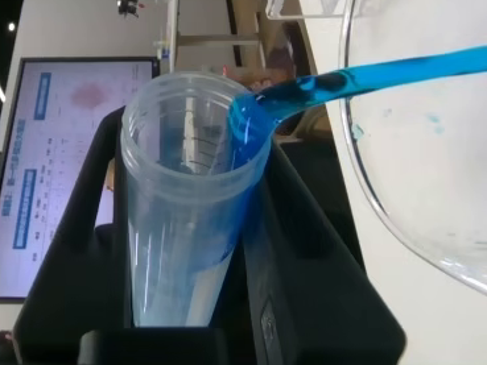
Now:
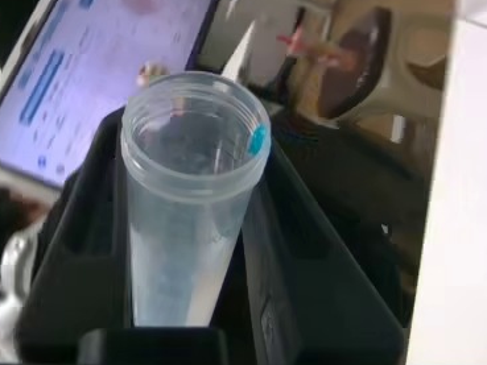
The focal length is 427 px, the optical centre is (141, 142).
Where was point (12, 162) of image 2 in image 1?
[18, 293]
